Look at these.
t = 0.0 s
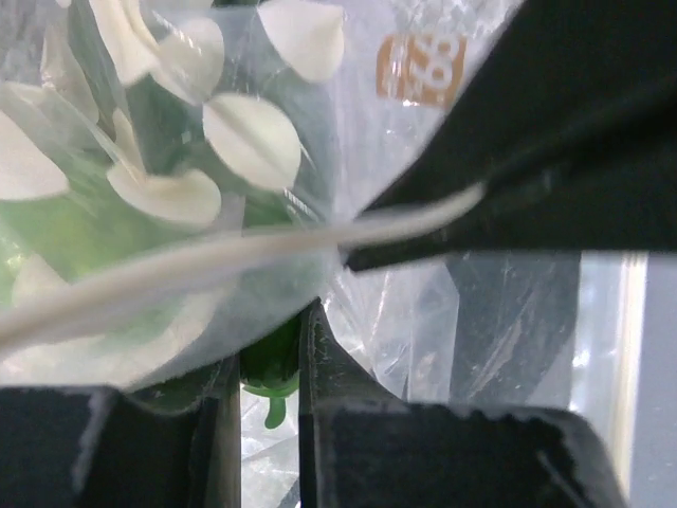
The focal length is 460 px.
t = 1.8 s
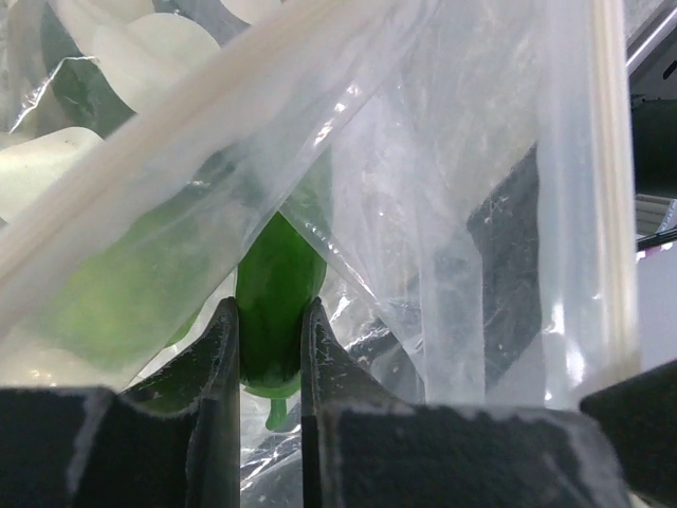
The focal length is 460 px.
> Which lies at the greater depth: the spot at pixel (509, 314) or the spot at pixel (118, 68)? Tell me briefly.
The spot at pixel (509, 314) is deeper.
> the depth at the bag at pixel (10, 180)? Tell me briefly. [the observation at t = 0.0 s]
0.167 m from the camera.
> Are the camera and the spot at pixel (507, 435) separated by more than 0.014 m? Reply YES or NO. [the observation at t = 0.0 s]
YES
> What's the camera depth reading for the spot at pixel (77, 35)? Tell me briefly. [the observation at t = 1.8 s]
Close to 0.174 m.
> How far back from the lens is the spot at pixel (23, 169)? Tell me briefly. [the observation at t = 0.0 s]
It's roughly 0.167 m from the lens.
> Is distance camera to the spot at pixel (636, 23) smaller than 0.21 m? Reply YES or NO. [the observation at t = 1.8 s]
NO
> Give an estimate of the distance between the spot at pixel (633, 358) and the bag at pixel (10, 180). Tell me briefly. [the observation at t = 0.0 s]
Looks like 0.434 m.
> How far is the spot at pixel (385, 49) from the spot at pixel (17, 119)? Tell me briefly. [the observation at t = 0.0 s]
They're about 0.180 m apart.
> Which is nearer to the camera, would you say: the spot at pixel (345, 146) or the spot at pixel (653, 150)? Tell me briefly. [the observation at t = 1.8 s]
The spot at pixel (345, 146), I think.
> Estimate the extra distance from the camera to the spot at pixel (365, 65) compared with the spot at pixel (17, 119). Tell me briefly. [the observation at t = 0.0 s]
0.073 m farther.
